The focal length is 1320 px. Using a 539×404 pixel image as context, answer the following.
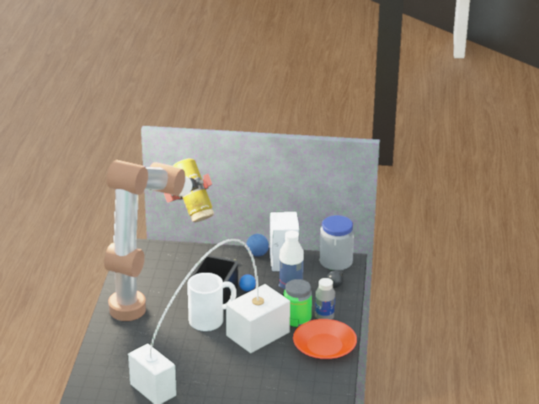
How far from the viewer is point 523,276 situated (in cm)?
470.1

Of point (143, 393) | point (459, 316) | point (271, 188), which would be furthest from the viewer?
point (459, 316)

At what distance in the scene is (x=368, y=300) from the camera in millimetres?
3829

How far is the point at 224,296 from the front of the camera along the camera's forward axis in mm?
3099

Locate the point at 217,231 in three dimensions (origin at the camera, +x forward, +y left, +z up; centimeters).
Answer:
(375.8, 14.8, -8.5)

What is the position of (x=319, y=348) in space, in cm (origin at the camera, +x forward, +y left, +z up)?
(298.1, -11.3, -33.2)

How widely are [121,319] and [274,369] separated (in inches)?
15.44

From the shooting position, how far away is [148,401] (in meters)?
2.829

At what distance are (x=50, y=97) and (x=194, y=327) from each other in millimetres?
3004

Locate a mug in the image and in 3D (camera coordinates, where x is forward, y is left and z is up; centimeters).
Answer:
[207,300], at (299.7, 14.1, -22.5)

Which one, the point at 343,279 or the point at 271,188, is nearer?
the point at 343,279

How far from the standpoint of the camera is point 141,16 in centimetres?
658.7

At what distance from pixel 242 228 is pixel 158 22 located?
9.794 ft

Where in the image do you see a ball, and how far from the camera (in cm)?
[335, 279], 316.2 cm

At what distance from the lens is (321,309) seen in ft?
10.035

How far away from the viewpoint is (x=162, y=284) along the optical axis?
3.193m

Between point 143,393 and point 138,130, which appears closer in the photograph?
point 143,393

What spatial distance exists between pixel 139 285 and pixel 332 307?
0.480 metres

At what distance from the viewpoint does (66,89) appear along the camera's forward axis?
590.7 centimetres
